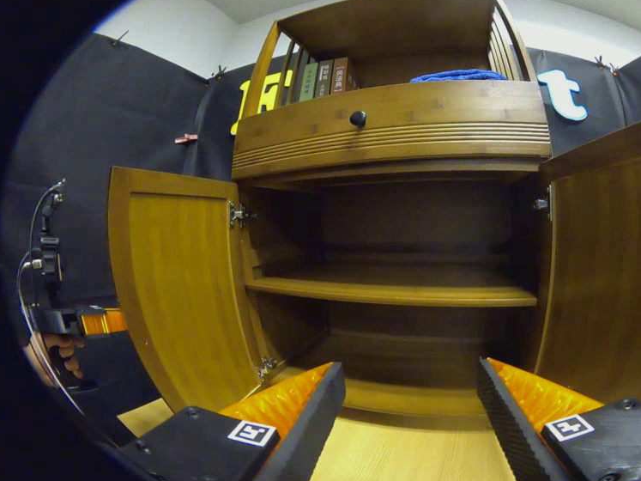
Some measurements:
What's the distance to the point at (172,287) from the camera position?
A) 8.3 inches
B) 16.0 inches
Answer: B)
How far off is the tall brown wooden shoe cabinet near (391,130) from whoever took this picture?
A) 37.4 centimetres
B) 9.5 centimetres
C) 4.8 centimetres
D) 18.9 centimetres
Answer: A)
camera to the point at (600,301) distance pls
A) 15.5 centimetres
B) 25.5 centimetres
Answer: A)
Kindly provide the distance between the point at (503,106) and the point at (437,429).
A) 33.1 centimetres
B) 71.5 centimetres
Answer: B)
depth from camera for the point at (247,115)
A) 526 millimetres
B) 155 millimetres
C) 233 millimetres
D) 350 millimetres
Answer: A)
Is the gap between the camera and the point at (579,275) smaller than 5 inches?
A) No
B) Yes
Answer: A)
